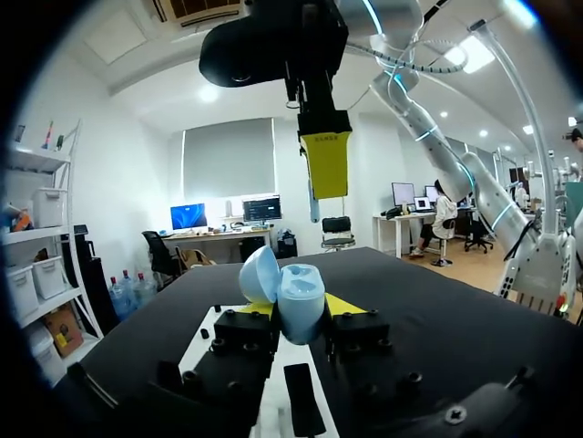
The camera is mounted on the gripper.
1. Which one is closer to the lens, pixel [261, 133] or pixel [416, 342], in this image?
Pixel [416, 342].
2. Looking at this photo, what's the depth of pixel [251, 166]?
2.65 m.
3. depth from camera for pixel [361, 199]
2.76 m.
